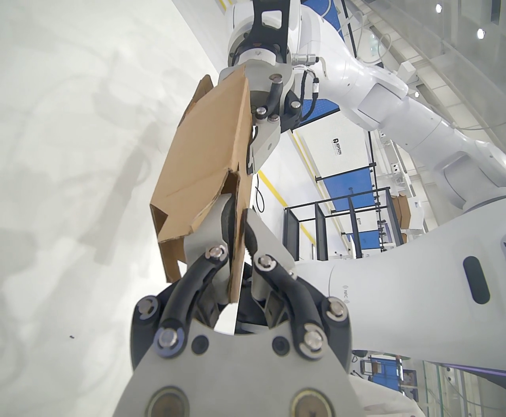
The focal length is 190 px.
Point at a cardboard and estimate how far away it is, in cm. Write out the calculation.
Location: (401, 206)
Edges: (399, 195), (406, 229)
Size in the image = √((406 - 399)² + (229 - 195)²) = 35 px
Real size ≈ 29.5 cm
Depth = focal length · real size / size in the image = 190 · 29.5 / 35 = 160.1 cm
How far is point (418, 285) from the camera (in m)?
0.315
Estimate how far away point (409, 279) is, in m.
0.333
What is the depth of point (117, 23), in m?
0.266
